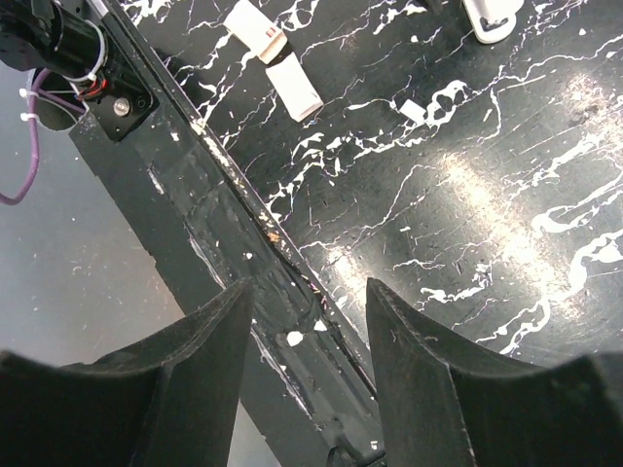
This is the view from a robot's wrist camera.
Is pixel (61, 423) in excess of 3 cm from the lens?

Yes

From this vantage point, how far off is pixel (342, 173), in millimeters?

346 mm from the camera.

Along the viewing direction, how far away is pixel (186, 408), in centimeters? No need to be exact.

Close to 7 cm.

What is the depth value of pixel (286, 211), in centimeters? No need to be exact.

Close to 36 cm.

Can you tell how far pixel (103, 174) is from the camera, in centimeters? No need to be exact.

Maybe 42 cm.

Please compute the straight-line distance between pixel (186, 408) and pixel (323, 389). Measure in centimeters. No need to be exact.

31 cm

